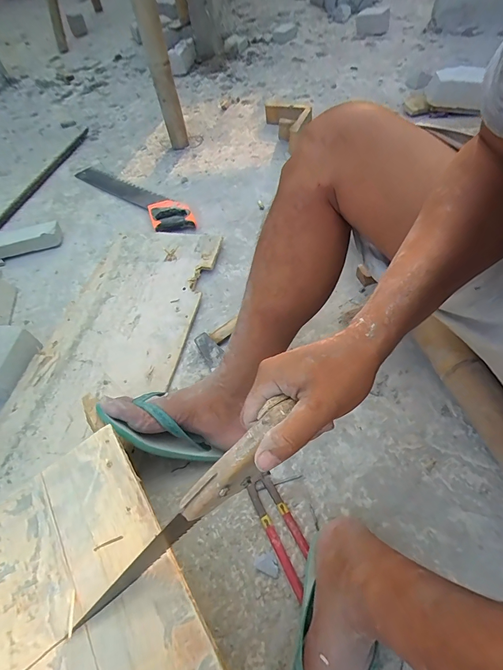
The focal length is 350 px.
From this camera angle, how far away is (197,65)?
1560mm

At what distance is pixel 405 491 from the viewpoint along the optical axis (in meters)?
0.537

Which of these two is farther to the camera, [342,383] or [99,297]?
[99,297]

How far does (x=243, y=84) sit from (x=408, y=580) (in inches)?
65.67

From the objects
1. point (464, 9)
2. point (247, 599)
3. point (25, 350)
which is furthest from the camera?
point (464, 9)

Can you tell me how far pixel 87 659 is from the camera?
0.343 metres

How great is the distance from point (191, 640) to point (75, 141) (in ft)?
4.621

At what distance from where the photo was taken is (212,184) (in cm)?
104.7

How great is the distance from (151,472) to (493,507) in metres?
0.523

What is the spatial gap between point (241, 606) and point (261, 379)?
1.237 feet

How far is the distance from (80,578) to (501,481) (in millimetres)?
577

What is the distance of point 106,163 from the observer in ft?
3.852

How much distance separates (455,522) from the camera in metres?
0.505

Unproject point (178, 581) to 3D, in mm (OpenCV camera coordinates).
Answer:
(-74, 252, 359)

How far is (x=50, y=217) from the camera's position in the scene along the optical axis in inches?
40.92

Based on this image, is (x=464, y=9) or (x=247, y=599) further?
(x=464, y=9)

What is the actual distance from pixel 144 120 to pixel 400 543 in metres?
1.501

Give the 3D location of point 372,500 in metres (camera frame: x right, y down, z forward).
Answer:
(0.183, 0.251, 0.533)

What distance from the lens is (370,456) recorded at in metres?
0.563

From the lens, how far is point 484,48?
1342mm

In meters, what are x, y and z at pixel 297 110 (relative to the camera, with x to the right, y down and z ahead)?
(0.144, -0.701, 1.096)

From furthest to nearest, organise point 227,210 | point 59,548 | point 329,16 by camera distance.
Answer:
point 329,16 → point 227,210 → point 59,548
